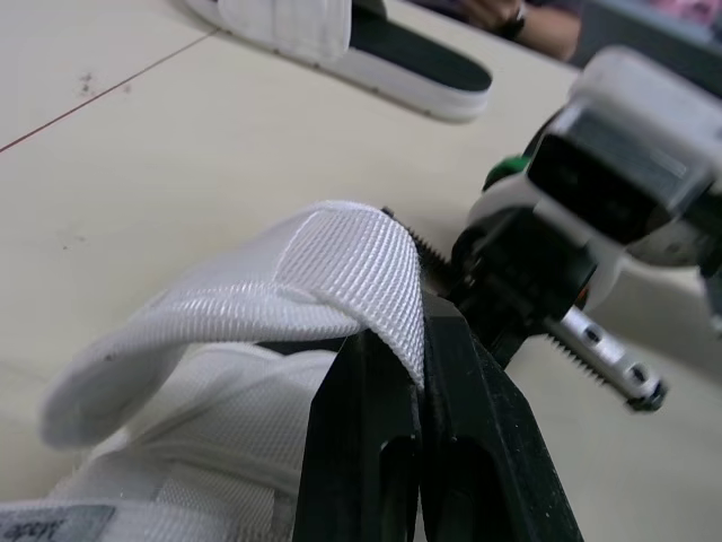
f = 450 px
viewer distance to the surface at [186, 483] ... 9.3 centimeters
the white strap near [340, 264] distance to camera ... 7.0 centimeters
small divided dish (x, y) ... No small divided dish visible
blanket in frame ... No
